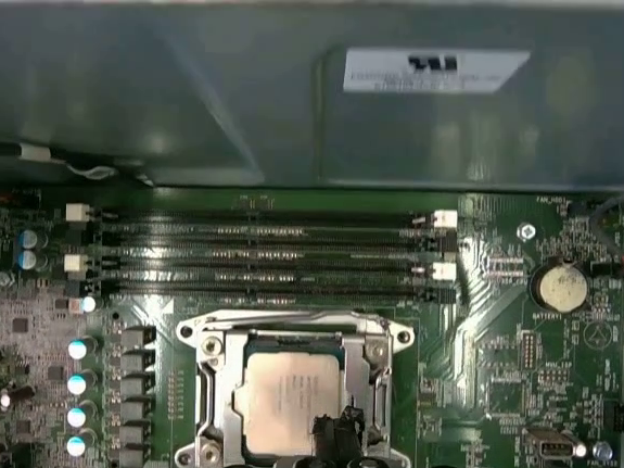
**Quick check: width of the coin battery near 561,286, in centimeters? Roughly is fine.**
It's about 2 centimeters across.

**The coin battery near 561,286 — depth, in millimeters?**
181 millimeters or so.

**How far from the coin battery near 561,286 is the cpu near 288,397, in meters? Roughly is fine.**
Roughly 0.12 meters.

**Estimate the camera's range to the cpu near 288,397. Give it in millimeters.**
It's roughly 180 millimeters from the lens.

